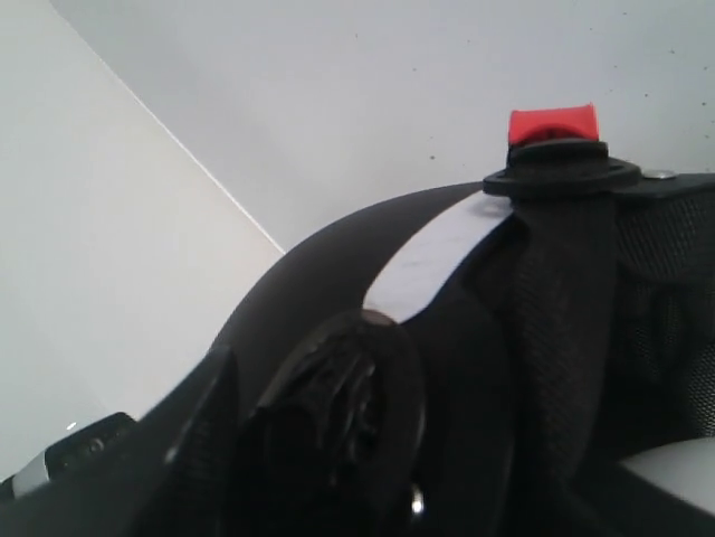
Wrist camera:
how far is the surface at (143, 477) from the surface at (295, 451) in real life
No need to be exact. 22 mm
Let me know whether the surface at (234, 436) is farther from the camera than 60 mm. Yep
Guess how far the surface at (396, 359) is from the lens. No need to be exact. 87 mm
Find which of the surface at (297, 375) and the surface at (143, 477) lies farther from the camera. The surface at (297, 375)
I'd like the distance from the camera to the surface at (295, 451). No need to be exact. 80 mm
For this image, determine the depth of the surface at (391, 393). No need to be exact. 83 mm
depth from camera for the surface at (407, 420)
No need to be exact. 79 mm
How far are the surface at (396, 359) and the surface at (234, 436) from each other? No need to be exact. 27 mm
